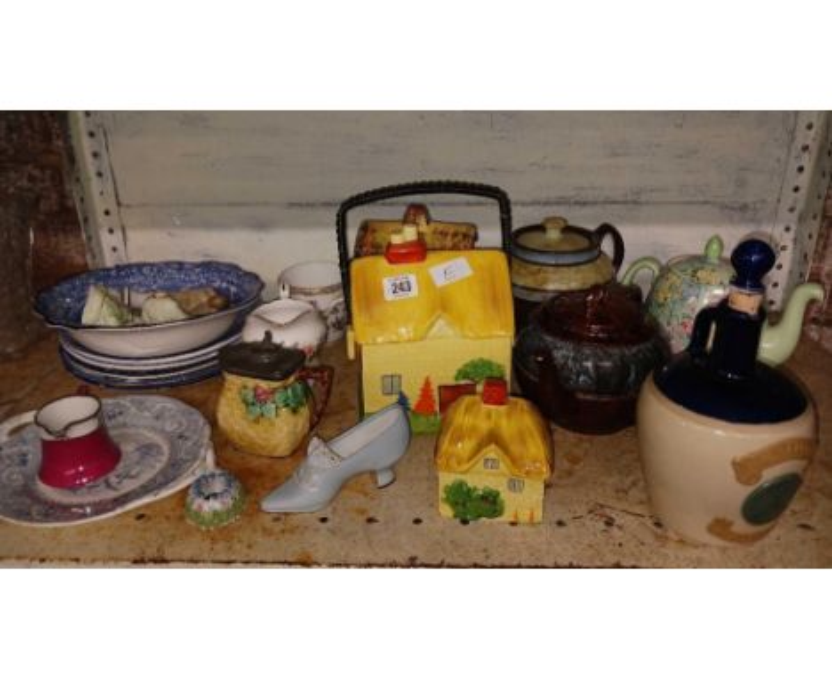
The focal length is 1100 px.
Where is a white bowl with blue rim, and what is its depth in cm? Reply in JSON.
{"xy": [146, 281], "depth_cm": 127.5}
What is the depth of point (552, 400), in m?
1.072
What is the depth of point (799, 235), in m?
1.304
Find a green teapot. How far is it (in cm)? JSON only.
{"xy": [712, 290], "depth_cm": 113.6}
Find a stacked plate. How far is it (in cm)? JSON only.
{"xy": [144, 365], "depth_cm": 116.6}
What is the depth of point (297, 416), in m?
1.066
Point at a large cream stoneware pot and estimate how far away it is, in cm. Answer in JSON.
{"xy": [719, 470], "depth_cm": 92.1}
